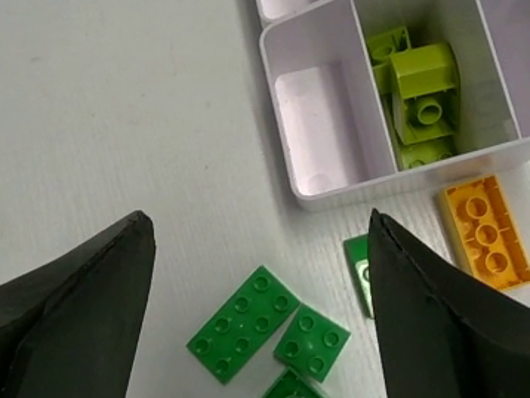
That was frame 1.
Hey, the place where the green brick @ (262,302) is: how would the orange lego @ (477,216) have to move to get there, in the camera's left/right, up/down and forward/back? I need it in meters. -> left: 0.124m, down: 0.049m and back: 0.001m
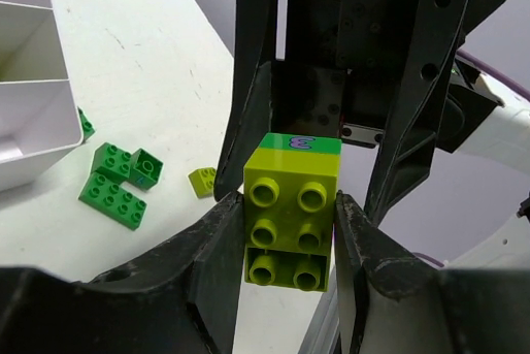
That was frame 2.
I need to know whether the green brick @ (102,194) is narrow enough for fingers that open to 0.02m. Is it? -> no
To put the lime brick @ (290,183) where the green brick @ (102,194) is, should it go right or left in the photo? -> left
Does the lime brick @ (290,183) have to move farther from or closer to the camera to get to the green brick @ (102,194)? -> farther
